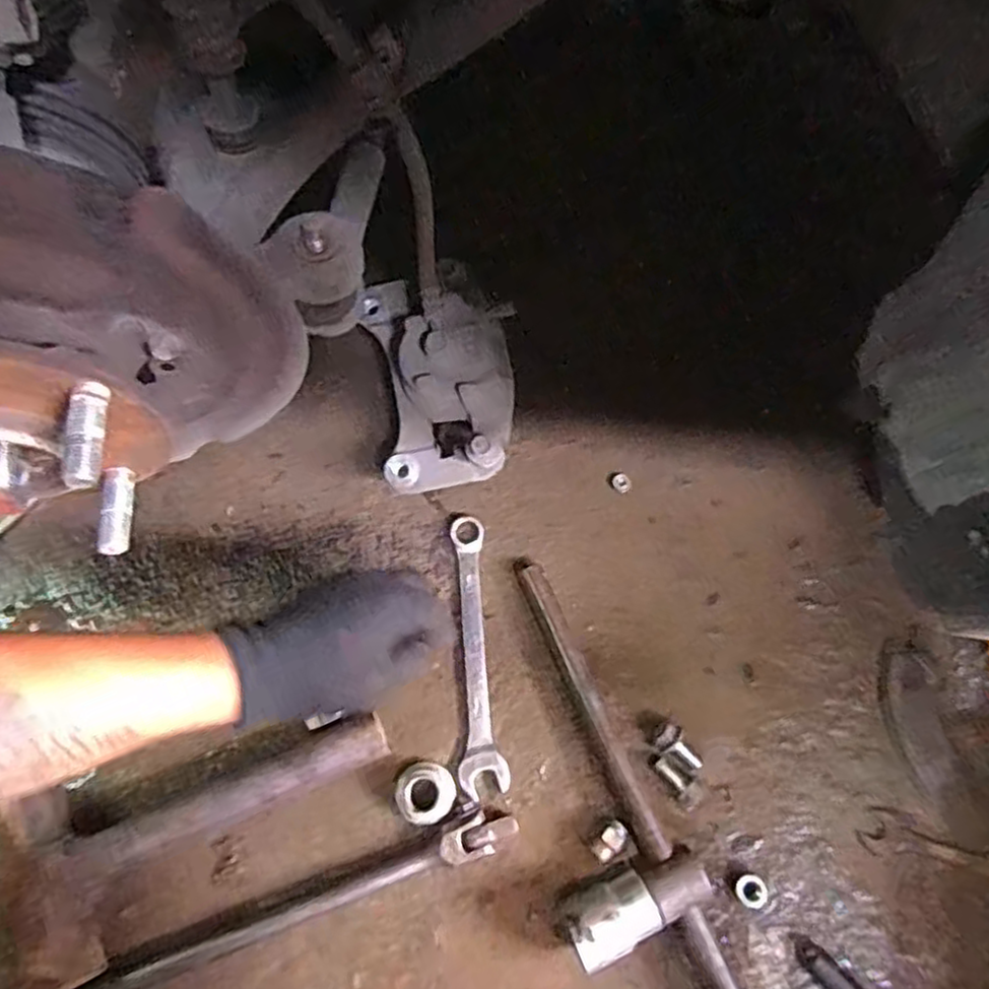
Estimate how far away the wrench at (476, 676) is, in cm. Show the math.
Edge pixels: (454, 517), (485, 798)
Real span across the view ≈ 21.4 cm
Span in pixels = √((485 − 454)² + (798 − 517)²) = 283 px
Focal length ≈ 730 px
Depth = focal length × real span ÷ span in pixels = 730 × 21.4 ÷ 283 = 55.2 cm
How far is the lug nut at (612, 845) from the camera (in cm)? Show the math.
Edge pixels: (595, 857), (626, 828)
Real span across the view ≈ 3.0 cm
Span in pixels = √((626 − 595)² + (857 − 828)²) = 42 px
Depth = focal length × real span ÷ span in pixels = 730 × 3.0 ÷ 42 = 52.1 cm
